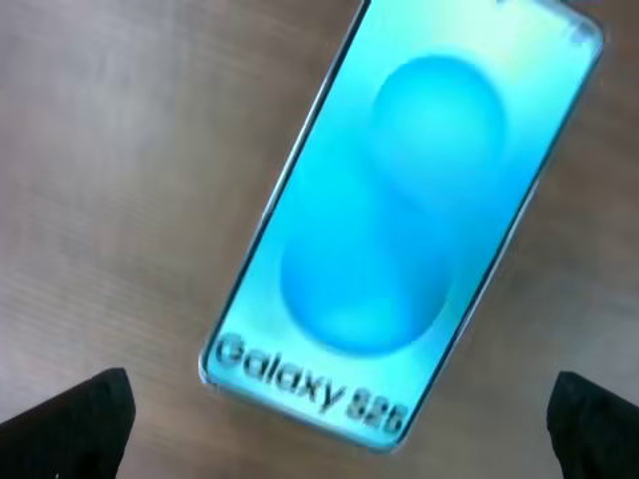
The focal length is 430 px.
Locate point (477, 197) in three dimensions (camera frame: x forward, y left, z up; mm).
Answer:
(127, -47, 13)

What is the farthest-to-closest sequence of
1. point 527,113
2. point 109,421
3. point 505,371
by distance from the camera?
point 505,371 > point 527,113 > point 109,421

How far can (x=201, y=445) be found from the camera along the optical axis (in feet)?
0.476

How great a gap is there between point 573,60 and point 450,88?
0.123ft

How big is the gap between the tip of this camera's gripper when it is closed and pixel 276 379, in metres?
0.043

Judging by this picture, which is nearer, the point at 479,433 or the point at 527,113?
the point at 527,113

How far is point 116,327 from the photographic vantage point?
139 millimetres

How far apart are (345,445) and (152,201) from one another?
10.2 cm

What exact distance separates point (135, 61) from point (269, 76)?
0.039 m

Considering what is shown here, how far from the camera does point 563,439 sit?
0.087 meters

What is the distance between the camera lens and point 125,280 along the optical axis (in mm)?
137

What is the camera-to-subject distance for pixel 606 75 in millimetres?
131

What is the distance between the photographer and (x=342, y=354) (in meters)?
0.132

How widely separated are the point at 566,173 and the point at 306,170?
0.085 metres

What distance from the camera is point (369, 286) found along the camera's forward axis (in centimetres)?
13.0

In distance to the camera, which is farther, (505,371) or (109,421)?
(505,371)

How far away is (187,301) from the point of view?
0.138 metres

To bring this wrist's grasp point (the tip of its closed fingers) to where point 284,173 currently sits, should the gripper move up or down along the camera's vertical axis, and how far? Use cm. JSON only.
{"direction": "up", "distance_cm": 5.4}

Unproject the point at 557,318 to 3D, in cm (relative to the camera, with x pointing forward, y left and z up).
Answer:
(14.2, -8.1, -2.7)

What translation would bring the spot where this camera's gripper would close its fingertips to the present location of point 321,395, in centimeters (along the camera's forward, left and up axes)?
(3.9, 0.5, -1.4)

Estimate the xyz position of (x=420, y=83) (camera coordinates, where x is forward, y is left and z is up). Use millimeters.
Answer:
(122, -29, 45)

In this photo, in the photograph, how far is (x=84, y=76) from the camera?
129 millimetres

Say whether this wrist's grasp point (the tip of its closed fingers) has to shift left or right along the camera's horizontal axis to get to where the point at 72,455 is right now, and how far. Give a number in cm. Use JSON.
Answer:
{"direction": "left", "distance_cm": 4.9}

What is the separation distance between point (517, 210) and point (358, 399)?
3.03 inches

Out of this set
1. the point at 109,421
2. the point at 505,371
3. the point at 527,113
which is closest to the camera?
the point at 109,421

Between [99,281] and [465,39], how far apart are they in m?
0.131

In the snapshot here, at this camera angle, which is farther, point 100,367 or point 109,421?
point 100,367
